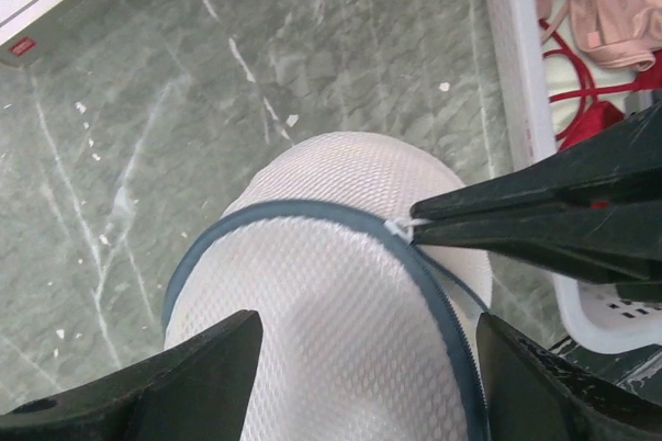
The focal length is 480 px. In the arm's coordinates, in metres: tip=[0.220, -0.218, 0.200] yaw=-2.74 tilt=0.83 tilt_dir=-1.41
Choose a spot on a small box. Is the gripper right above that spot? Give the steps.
Small box: at (18, 24)
Spot straight below the gripper: (367, 318)
Offset right in the picture ≈ -0.159 m
Offset up in the picture ≈ 0.133 m
Picture right, in the arm's axes = (cos(yaw), sin(yaw)) = (cos(-2.74), sin(-2.74)) = (-0.920, -0.391)
Picture up, in the arm's axes = (-sin(yaw), cos(yaw)) = (0.391, -0.920)
Move = offset right × picture right + offset up × picture up = -0.159 × (-0.920, -0.391) + 0.133 × (0.391, -0.920) = (0.198, -0.060) m
New position = tip + move = (0.220, -0.218) + (0.198, -0.060) = (0.418, -0.278) m
Length of the move = √(0.198² + (-0.060)²) = 0.207 m
Lined up (within 0.02 m)? 0.207 ≥ 0.02, so no
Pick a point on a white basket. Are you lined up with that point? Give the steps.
White basket: at (613, 325)
Spot straight below the gripper: (367, 318)
Offset right in the picture ≈ 0.169 m
Offset up in the picture ≈ -0.032 m
Picture right, in the arm's axes = (cos(yaw), sin(yaw)) = (cos(-2.74), sin(-2.74)) = (-0.920, -0.391)
Picture up, in the arm's axes = (-sin(yaw), cos(yaw)) = (0.391, -0.920)
Move = offset right × picture right + offset up × picture up = 0.169 × (-0.920, -0.391) + (-0.032) × (0.391, -0.920) = (-0.168, -0.037) m
New position = tip + move = (0.220, -0.218) + (-0.168, -0.037) = (0.052, -0.255) m
Length of the move = √((-0.168)² + (-0.037)²) = 0.172 m
Lined up (within 0.02 m)? 0.172 ≥ 0.02, so no
